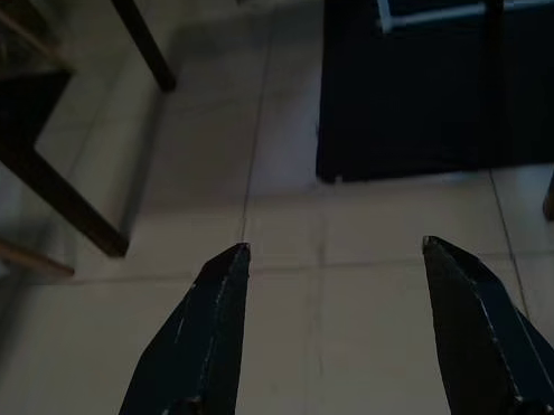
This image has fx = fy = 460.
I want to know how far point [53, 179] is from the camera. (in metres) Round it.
around 0.89 m
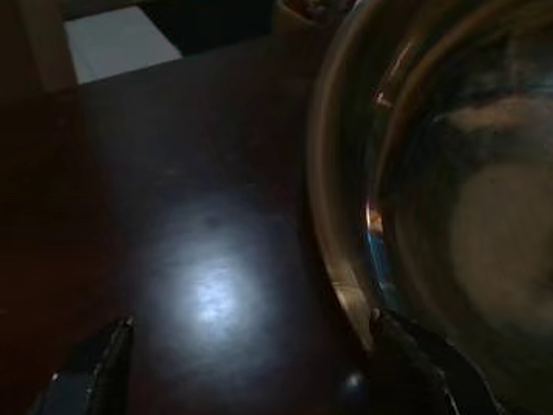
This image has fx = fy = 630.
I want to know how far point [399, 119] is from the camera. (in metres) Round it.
around 0.17 m
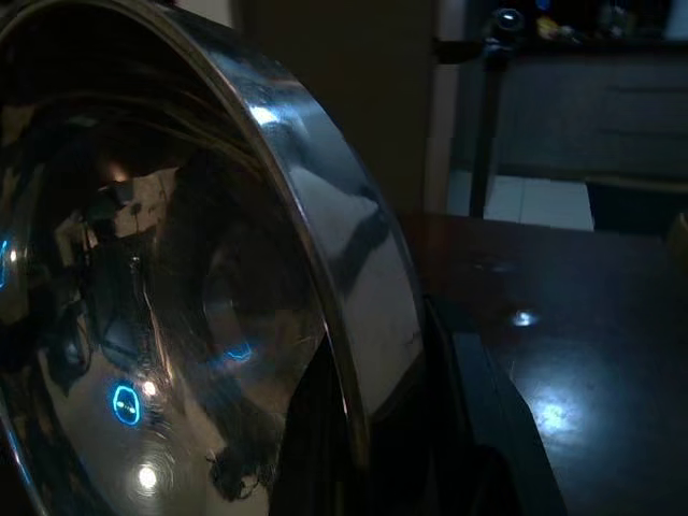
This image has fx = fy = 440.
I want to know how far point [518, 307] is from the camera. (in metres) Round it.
around 0.39 m
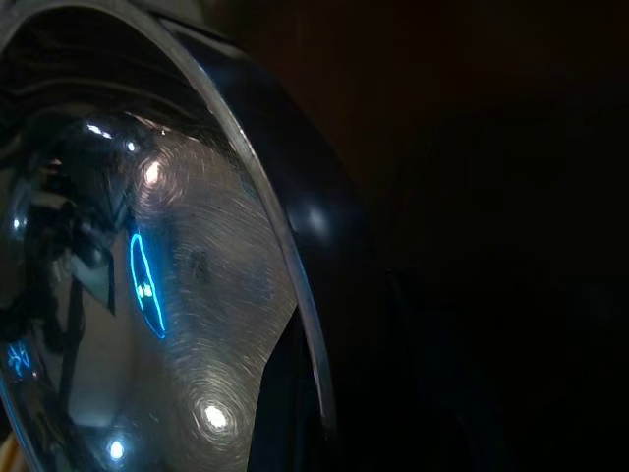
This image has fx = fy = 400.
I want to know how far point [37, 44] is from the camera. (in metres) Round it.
around 0.10 m
